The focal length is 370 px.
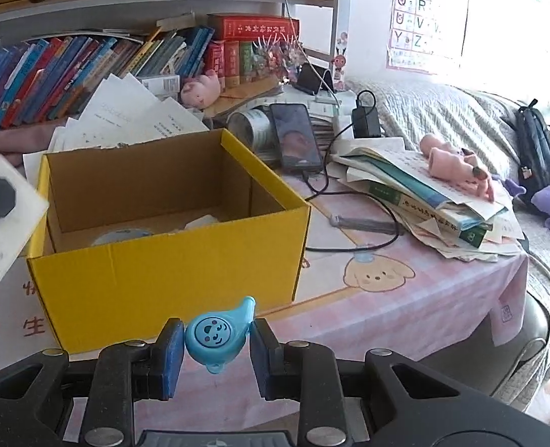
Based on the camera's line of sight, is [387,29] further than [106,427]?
Yes

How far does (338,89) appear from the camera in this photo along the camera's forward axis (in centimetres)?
88.7

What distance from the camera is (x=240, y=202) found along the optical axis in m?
0.463

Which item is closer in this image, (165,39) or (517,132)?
(165,39)

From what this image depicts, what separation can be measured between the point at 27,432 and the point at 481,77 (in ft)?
6.653

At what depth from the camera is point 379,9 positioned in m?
1.179

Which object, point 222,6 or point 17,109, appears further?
point 222,6

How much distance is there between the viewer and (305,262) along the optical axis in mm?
455

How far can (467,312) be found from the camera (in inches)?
20.68

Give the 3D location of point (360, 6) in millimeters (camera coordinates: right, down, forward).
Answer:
(325, -752, 1143)

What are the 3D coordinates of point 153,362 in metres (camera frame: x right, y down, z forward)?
(-0.031, 0.036, 0.090)

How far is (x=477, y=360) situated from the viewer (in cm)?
66.8

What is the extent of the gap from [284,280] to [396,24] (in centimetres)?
128.1

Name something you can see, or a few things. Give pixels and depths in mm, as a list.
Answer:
- sofa (479, 114): 1349 mm
- yellow cardboard box (166, 265): 290 mm
- small blue whale-shaped toy (217, 333): 121 mm
- phone (295, 136): 680 mm

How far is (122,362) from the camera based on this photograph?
0.077 m

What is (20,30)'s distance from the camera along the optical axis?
0.702m

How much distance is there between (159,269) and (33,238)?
10.6cm

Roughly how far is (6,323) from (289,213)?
307 mm
